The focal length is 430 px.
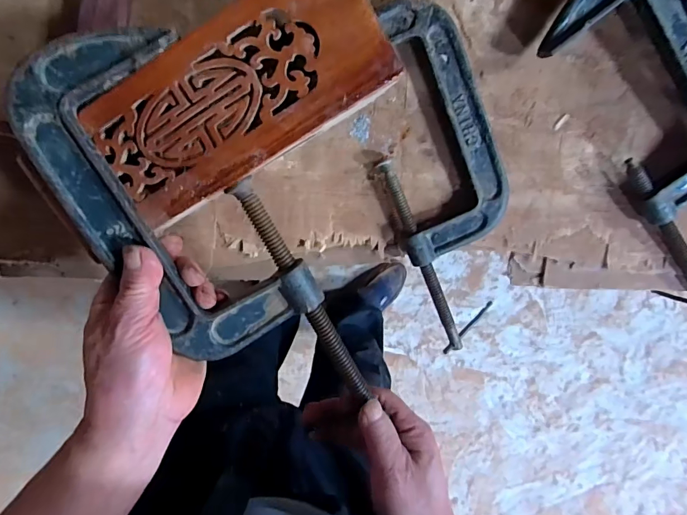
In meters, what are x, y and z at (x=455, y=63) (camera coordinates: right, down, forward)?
(0.104, -0.184, 0.398)

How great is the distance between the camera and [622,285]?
0.484 meters

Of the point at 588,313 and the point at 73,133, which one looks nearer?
the point at 73,133

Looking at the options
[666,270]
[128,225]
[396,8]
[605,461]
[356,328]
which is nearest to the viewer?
[128,225]

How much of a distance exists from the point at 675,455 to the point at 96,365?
184.1 cm

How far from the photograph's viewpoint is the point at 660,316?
1.360m

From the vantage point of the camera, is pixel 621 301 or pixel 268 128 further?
pixel 621 301

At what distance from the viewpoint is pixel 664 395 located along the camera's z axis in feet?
4.725

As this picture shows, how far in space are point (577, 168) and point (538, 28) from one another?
14.4cm

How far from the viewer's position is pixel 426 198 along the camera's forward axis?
441 mm

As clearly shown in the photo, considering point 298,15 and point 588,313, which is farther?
point 588,313

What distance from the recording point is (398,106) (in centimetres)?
41.4

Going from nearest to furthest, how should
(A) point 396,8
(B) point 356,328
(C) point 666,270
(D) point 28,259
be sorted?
(A) point 396,8, (D) point 28,259, (C) point 666,270, (B) point 356,328

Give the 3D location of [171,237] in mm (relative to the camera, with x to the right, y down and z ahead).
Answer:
(-127, -15, 307)

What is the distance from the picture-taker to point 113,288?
284 millimetres

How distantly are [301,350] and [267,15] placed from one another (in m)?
1.049

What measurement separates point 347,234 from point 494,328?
3.201ft

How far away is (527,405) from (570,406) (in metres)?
0.138

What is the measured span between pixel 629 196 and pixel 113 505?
20.81 inches

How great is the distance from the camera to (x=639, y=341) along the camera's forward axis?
1.367m

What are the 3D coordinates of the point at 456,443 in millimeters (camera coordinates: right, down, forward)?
(351, 580, 1388)

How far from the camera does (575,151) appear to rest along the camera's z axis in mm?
442

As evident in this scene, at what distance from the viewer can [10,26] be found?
1.217ft
